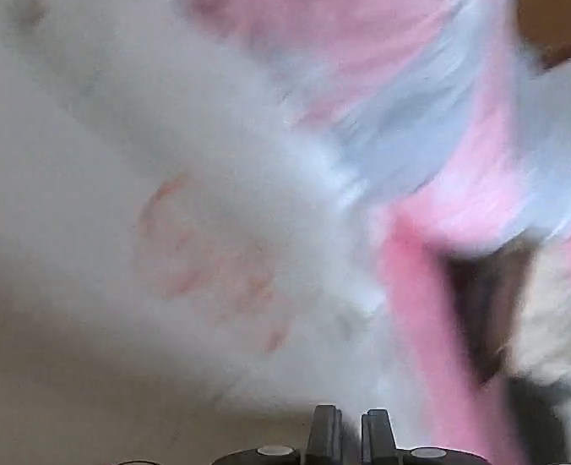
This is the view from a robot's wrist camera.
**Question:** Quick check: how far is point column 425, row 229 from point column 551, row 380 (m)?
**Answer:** Approximately 0.301m

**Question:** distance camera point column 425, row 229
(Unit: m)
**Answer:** Approximately 0.799m

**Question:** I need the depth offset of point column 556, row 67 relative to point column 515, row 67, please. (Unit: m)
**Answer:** Approximately 1.443m

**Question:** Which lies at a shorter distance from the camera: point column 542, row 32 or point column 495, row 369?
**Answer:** Point column 495, row 369

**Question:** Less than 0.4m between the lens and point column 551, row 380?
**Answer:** No

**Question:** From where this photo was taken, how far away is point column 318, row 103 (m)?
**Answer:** Approximately 0.620m

